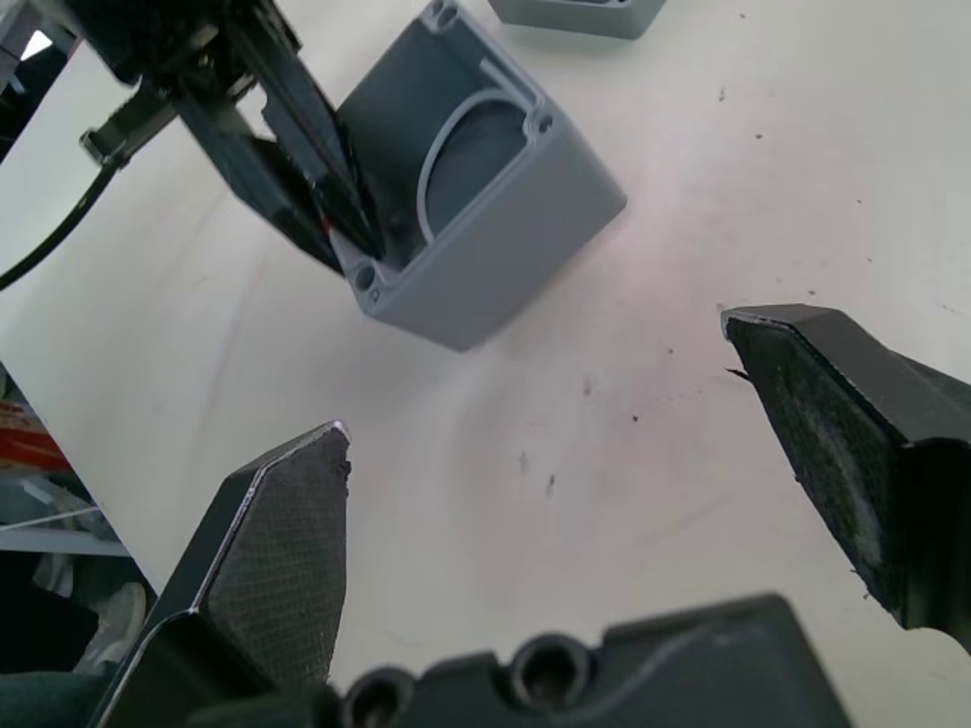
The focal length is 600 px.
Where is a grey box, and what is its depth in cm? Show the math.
Position in the image: (490, 190)
Opposite edges: (348, 279), (542, 91)
Size in the image = sqrt((542 - 348)^2 + (279 - 91)^2) = 270 px
Physical size ≈ 6.8 cm
Distance from the camera = focal length * physical size / size in the image = 600 * 6.8 / 270 = 15.1 cm
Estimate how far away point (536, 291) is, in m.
0.19
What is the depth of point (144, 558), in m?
0.20
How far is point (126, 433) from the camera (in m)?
0.24
